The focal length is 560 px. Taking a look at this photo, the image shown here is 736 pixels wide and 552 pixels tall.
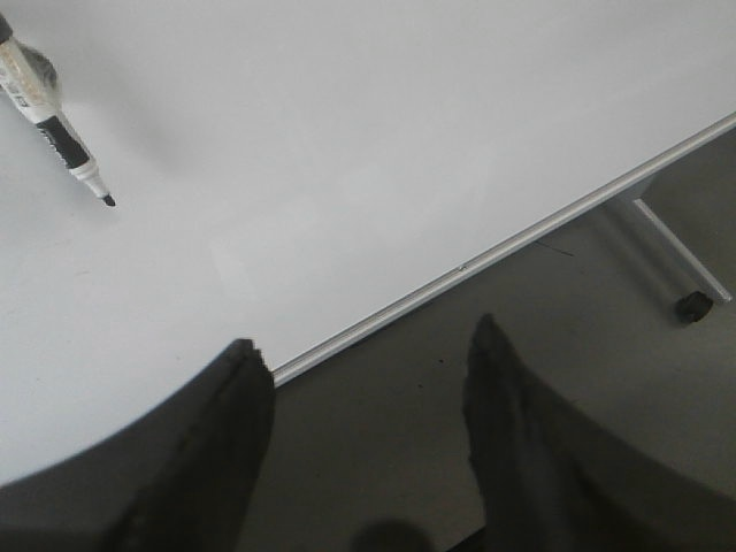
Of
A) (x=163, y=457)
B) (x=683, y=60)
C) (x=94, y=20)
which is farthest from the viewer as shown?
(x=683, y=60)

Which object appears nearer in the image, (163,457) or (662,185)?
(163,457)

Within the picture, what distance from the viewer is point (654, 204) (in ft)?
4.38

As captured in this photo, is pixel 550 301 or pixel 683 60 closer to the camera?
pixel 683 60

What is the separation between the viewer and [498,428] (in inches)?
4.15

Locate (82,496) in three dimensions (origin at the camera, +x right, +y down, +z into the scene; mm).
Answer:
(-33, 28, 65)

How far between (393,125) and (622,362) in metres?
0.98

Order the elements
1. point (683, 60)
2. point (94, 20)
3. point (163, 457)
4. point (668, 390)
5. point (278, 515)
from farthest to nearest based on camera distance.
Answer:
point (668, 390)
point (278, 515)
point (683, 60)
point (94, 20)
point (163, 457)

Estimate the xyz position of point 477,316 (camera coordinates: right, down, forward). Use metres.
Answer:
(0.236, 0.144, 1.221)

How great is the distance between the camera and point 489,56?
416 millimetres

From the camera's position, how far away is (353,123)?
39.2cm

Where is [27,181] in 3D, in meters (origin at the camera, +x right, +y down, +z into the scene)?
(-0.192, -0.039, 0.319)

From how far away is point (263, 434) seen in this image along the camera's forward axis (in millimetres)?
113

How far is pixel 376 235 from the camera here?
448mm

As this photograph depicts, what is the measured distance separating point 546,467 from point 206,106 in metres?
0.31

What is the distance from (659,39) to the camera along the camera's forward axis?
1.587ft

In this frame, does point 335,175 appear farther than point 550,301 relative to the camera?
No

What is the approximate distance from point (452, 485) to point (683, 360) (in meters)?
0.55

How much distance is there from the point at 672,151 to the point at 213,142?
1.471ft

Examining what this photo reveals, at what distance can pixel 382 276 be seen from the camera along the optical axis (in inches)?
18.63

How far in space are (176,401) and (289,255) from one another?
330 mm

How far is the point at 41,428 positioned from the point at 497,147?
39.7cm

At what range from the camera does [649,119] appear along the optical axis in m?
0.53
